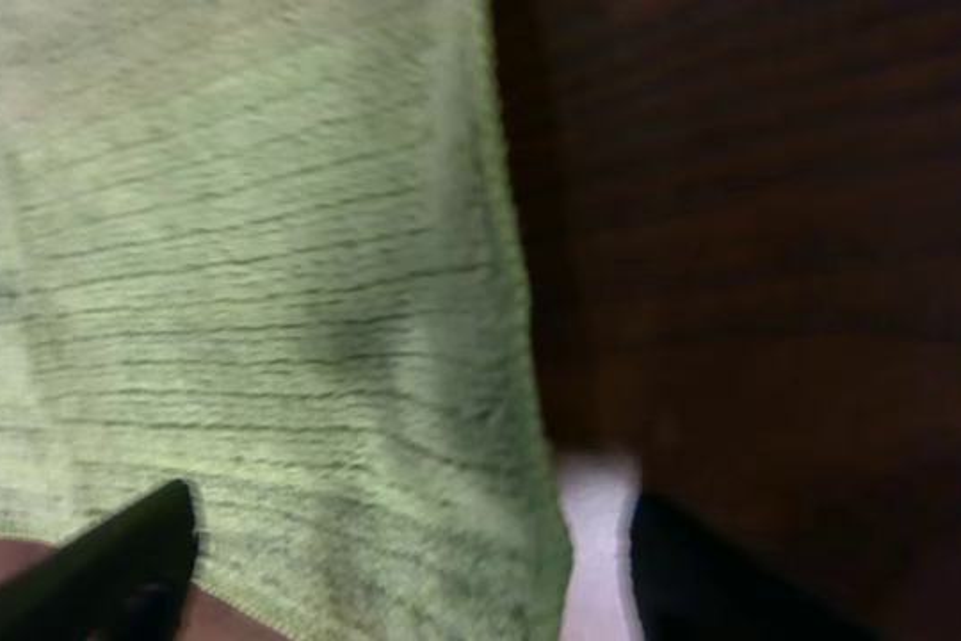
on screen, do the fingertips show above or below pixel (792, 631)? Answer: above
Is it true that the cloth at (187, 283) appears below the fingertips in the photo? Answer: no
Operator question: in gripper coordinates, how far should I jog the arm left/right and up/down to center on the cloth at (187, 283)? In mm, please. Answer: 52 mm to the left; 23 mm up
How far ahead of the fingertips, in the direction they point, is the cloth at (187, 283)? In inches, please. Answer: 2.1 in
